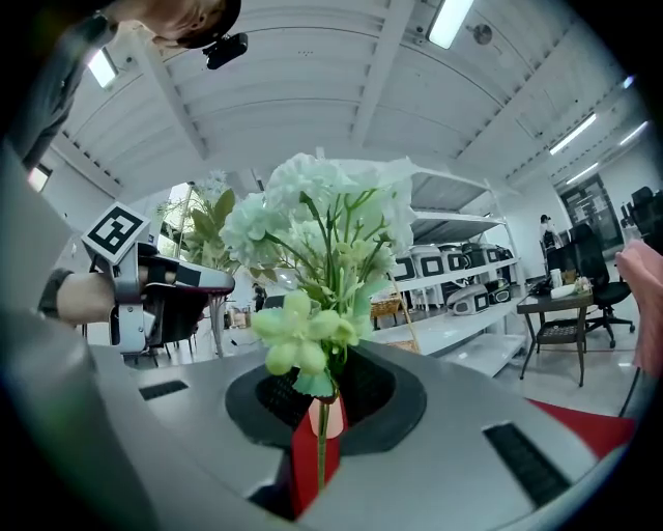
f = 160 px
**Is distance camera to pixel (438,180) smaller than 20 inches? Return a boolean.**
false

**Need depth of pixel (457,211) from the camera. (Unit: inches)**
67.8 inches

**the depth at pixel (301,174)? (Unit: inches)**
3.5 inches

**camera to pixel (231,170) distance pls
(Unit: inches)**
59.6 inches

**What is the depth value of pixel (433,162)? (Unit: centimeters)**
186.2 centimeters

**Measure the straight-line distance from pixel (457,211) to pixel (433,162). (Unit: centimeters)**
83.6 centimeters

